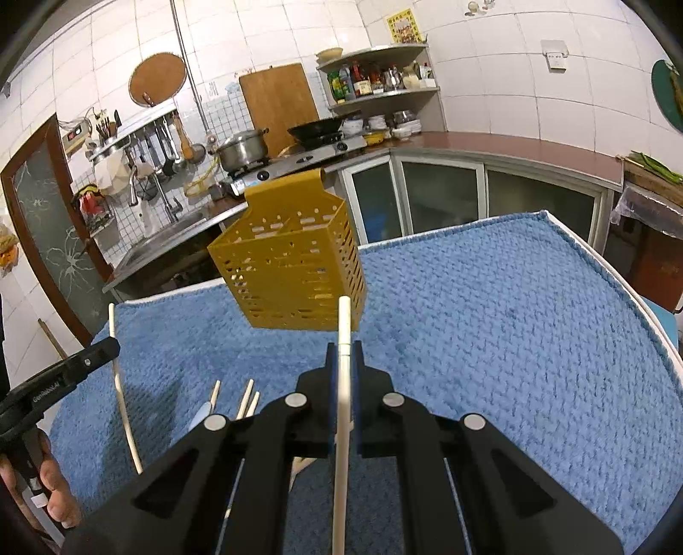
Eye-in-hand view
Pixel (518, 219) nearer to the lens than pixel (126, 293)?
Yes.

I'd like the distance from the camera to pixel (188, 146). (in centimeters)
About 114.0 centimeters.

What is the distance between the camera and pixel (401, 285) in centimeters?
About 34.0 centimeters.

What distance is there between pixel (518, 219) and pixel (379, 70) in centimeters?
About 161.6 centimeters.

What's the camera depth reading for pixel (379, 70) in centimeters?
About 134.0 centimeters.

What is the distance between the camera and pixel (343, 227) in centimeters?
About 26.5 centimeters.

